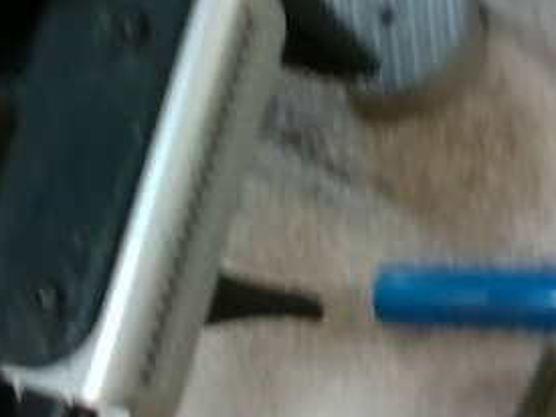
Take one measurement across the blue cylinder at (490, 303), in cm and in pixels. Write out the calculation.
Physical span ≈ 1.7 cm
Edges: (490, 326), (491, 267)
Apparent span = √((491 − 490)² + (326 − 267)²) = 59 px
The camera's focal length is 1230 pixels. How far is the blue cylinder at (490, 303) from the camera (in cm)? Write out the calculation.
Distance from the camera = focal length × physical span / apparent span = 1230 × 1.7 / 59 = 35.4 cm
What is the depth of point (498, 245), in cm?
37.0
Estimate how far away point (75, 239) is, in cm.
18.4
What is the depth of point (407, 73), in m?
0.367
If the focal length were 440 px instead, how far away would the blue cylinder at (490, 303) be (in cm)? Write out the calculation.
Distance from the camera = focal length × physical span / apparent span = 440 × 1.7 / 59 = 12.7 cm
